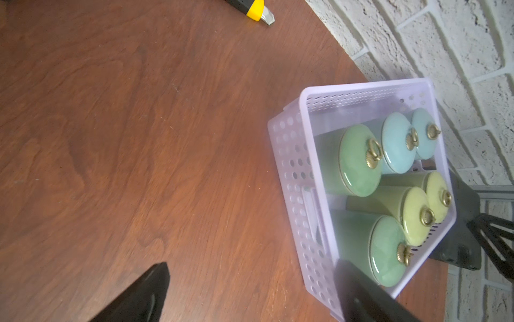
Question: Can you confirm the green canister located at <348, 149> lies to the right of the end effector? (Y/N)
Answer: Y

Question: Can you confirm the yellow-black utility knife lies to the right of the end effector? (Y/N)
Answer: Y

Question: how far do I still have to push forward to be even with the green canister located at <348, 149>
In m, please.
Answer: 0.142 m

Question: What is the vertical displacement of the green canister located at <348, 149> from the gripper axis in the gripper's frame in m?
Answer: 0.005 m up

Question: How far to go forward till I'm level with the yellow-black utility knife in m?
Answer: 0.254 m

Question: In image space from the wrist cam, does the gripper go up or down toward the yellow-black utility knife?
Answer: up

